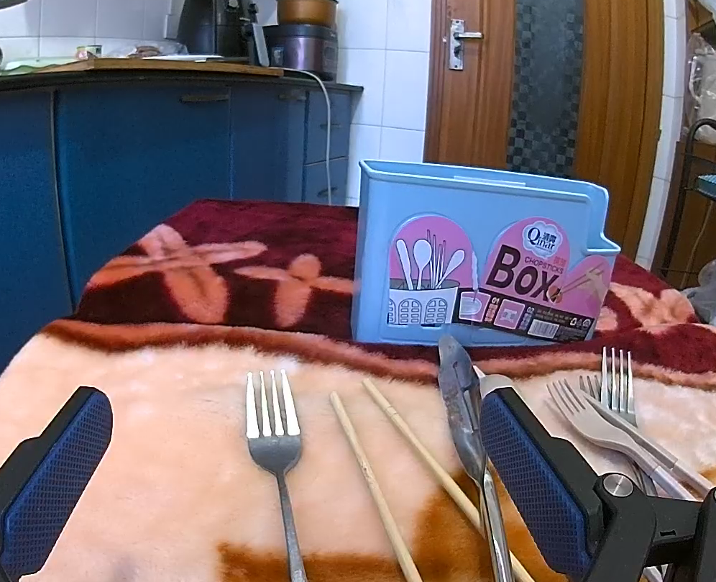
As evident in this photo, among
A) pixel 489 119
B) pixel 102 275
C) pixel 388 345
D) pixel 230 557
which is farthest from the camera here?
pixel 489 119

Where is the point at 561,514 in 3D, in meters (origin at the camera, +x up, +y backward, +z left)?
(-0.042, -0.071, -0.040)

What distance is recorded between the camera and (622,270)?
0.450 meters

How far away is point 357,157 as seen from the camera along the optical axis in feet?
5.452

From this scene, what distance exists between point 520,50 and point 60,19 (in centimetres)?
142.3

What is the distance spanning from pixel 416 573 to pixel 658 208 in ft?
5.290

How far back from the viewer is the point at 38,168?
517mm

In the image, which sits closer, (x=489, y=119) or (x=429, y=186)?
(x=429, y=186)

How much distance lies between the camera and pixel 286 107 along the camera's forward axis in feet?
3.760

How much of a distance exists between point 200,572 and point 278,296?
22.1cm

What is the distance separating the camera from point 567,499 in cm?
7.0

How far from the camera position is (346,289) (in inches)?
13.45

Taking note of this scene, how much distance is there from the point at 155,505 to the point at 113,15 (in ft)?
4.547

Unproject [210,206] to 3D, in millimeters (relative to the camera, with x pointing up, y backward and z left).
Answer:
(104, -517, 180)

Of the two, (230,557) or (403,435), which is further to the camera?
(403,435)

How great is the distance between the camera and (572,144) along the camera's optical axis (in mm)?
1345

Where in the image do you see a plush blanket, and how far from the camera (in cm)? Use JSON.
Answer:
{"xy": [138, 419], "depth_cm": 18.6}

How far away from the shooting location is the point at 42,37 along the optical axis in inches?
31.45
